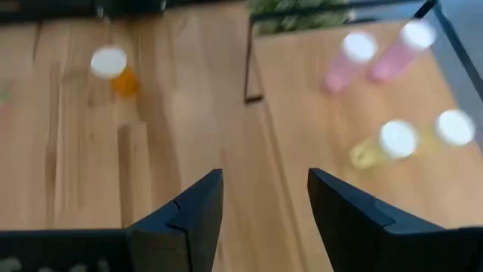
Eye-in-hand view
Q1. Is the cap near (x=455, y=125) less than 200 mm away from the gripper tips or not? (yes/no)
A1. Yes.

Q2. Give the two-axis move, ignoring depth, that centers the gripper on the pink bottle near (x=416, y=38). A rough figure will do. Answer in a sentence.
A2. Relative to where the gripper currently aims, the pink bottle near (x=416, y=38) lies 130 mm right and 61 mm up.

Q3. Is the pink bottle near (x=416, y=38) still farther away than 68 mm along the line the tool tip is pointing? (yes/no)
A3. Yes.

